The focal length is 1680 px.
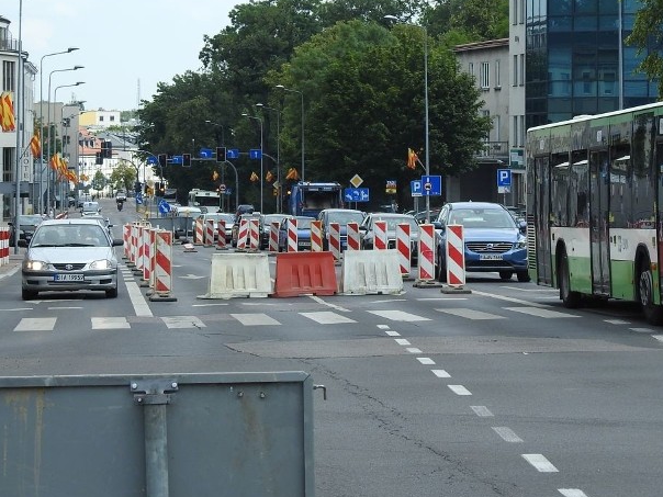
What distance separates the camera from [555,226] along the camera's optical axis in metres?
27.2

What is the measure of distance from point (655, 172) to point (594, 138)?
11.2 ft

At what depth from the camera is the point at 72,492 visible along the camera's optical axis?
17.3 ft

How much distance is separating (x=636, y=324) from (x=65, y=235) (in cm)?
1432

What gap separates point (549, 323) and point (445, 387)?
874cm

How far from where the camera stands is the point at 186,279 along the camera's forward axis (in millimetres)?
41800

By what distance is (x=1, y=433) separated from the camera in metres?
5.24

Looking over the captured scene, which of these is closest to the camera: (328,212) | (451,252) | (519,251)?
(451,252)

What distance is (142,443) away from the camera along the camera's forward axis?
518 cm

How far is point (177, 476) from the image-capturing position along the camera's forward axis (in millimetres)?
5204

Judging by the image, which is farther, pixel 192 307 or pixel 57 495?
pixel 192 307

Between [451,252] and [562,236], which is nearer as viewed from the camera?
[562,236]

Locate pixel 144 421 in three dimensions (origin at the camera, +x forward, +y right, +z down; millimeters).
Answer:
(5160, -571, 529)

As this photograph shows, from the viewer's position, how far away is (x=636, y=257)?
22386mm

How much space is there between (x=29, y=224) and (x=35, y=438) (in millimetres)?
70536

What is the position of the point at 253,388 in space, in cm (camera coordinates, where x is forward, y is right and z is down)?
(515, -24, 43)

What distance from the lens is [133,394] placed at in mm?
5151

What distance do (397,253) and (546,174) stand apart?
584 cm

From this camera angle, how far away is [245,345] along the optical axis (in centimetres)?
1966

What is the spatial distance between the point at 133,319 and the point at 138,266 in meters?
21.6

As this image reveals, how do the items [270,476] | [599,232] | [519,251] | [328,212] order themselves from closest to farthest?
[270,476]
[599,232]
[519,251]
[328,212]

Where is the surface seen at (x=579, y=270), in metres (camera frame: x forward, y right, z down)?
(25.76, 3.81, 0.34)

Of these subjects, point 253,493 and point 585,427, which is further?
point 585,427
